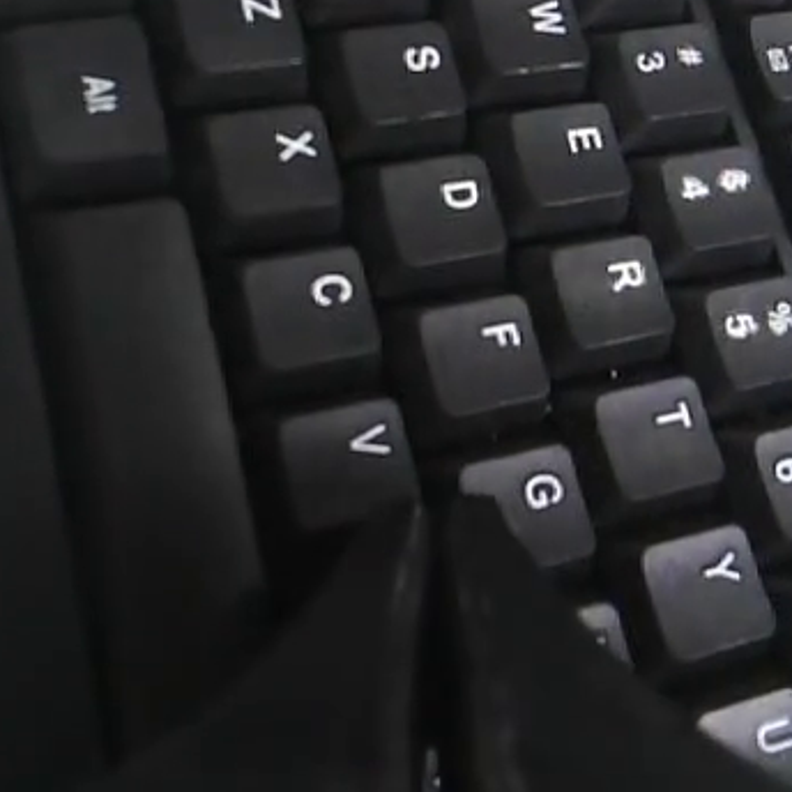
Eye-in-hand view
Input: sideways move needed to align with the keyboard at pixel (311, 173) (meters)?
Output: 0.014 meters left
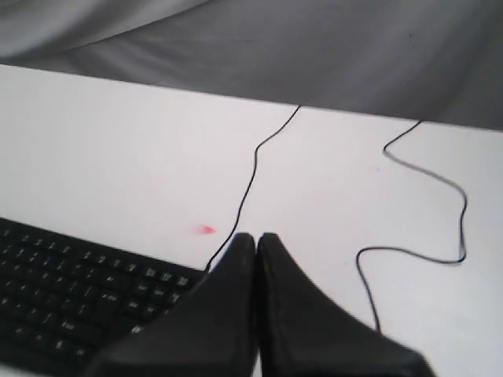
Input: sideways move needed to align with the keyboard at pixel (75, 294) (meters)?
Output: 0.182 meters left
